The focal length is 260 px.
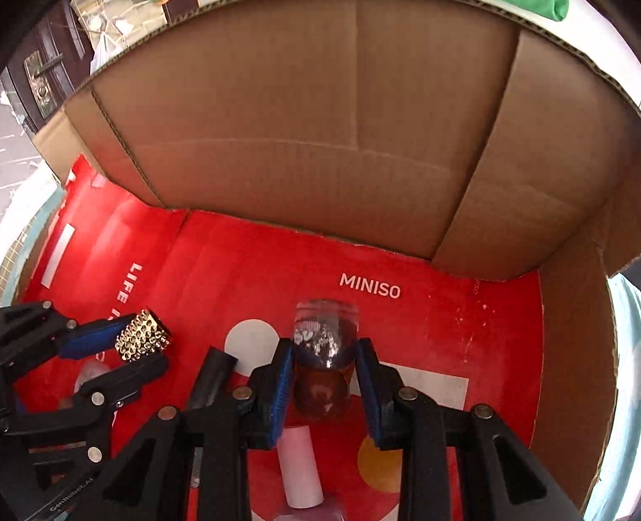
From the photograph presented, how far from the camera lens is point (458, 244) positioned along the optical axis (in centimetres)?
11.8

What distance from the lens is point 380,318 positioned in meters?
0.133

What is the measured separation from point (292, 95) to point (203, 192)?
10.3 centimetres

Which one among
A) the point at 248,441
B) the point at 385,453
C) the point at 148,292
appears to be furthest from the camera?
the point at 148,292

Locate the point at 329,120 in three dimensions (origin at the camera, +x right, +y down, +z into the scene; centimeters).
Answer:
(0.3, -5.5, 9.0)

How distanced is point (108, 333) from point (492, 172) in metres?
0.202

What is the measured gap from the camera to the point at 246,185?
14.1 centimetres

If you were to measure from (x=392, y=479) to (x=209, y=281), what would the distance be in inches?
5.87

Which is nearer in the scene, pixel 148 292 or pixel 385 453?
pixel 385 453

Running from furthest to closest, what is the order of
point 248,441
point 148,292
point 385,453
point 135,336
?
point 148,292 > point 135,336 > point 385,453 > point 248,441

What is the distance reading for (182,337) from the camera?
13.2 cm

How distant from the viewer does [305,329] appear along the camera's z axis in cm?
10.8

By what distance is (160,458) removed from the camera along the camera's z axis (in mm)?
42

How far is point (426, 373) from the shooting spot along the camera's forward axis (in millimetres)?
117

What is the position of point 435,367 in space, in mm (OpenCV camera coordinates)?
(61, 56, 117)

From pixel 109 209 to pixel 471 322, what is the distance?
288 millimetres

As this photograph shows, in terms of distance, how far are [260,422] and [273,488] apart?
2.77 inches

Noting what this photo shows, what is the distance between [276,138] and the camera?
10.5cm

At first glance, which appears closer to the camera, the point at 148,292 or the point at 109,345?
the point at 109,345

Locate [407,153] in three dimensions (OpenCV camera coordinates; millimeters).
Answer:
(34, -43, 91)

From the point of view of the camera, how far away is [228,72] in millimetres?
78

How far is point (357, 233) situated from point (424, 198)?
0.161 feet

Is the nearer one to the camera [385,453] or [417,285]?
[385,453]
